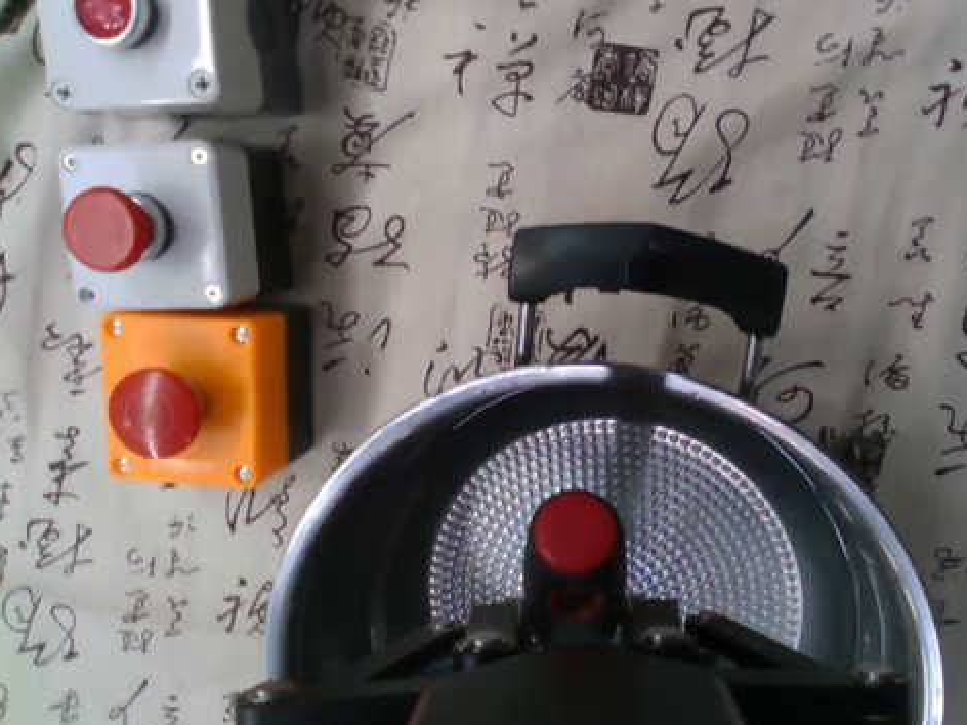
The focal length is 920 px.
width of the red button at 154,398 ... 3.9 centimeters
